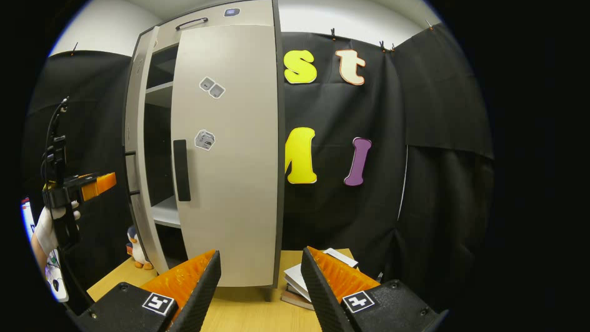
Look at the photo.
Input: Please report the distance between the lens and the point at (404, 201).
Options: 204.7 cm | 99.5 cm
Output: 99.5 cm
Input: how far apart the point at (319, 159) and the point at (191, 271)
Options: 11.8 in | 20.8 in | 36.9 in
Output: 36.9 in
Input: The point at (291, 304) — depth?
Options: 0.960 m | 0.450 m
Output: 0.450 m
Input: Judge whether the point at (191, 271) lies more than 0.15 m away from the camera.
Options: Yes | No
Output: No
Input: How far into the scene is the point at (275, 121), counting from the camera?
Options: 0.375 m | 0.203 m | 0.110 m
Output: 0.375 m
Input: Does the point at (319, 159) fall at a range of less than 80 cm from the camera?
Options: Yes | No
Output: No
